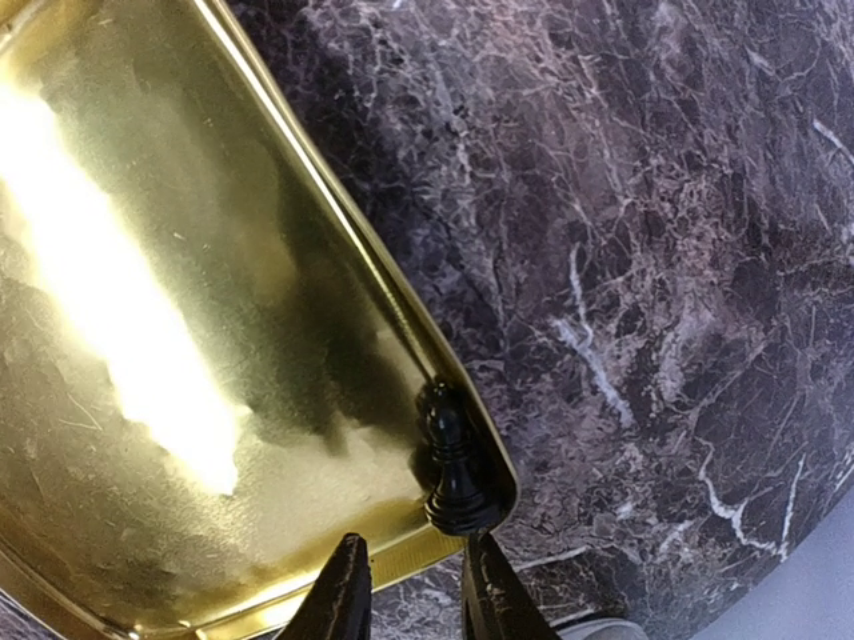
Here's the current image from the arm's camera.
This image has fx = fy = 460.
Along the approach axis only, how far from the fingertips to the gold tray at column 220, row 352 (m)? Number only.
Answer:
0.021
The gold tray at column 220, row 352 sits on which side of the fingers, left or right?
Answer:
left
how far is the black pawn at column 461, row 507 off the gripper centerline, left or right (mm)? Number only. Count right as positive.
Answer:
11
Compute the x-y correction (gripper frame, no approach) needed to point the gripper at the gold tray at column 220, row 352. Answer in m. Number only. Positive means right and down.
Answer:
-0.044, -0.040
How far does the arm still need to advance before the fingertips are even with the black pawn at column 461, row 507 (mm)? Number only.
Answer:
14
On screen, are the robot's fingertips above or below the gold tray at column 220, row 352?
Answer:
below
